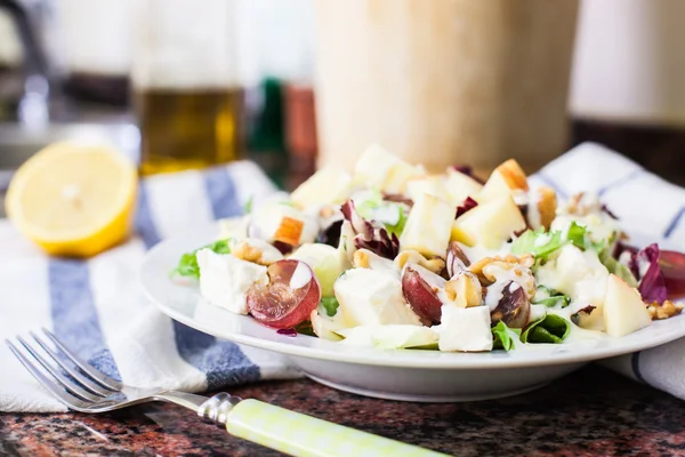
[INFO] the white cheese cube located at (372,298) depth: 45 centimetres
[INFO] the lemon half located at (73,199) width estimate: 6 centimetres
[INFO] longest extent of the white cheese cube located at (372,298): 3 centimetres
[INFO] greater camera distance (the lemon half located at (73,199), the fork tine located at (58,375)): The lemon half
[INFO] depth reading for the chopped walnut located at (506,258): 47 centimetres
